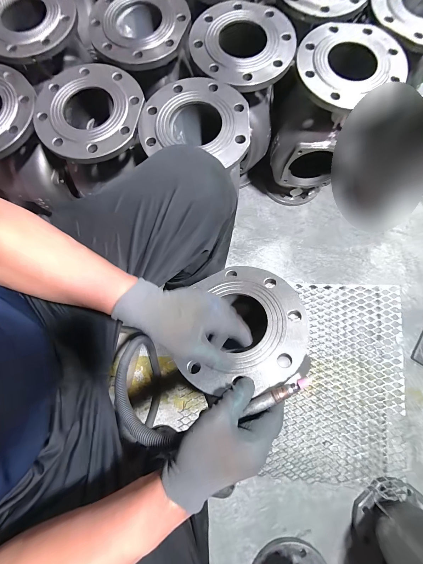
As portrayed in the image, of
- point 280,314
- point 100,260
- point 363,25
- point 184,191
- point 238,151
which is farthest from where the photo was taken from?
point 363,25

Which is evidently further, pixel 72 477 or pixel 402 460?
pixel 402 460

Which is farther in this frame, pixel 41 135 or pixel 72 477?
pixel 41 135

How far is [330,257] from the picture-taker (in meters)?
0.76

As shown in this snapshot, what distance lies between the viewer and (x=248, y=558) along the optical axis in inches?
24.52

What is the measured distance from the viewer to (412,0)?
483 millimetres

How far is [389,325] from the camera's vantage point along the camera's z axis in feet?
2.14

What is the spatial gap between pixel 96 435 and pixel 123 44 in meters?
0.73

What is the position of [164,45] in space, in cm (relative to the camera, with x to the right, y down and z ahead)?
(-9.4, -47.7, 47.1)

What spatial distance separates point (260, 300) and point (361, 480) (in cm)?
67.1

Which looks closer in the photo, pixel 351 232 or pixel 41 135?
pixel 41 135

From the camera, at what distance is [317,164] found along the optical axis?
24.76 inches

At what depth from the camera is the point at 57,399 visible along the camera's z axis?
0.30 meters

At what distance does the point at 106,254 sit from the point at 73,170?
33.5 cm

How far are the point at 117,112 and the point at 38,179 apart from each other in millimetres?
262

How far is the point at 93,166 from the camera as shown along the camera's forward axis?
1.673ft

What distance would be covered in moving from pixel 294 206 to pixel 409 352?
575mm

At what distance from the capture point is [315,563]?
604mm

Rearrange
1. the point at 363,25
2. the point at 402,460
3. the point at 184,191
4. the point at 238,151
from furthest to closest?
the point at 402,460
the point at 363,25
the point at 238,151
the point at 184,191

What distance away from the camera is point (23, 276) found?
0.27 meters

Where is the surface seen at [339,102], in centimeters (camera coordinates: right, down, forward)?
(24.5, -34.2, 44.3)

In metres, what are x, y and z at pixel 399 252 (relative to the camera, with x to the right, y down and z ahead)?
(0.615, -0.095, 0.754)

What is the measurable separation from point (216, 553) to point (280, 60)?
119.3 cm
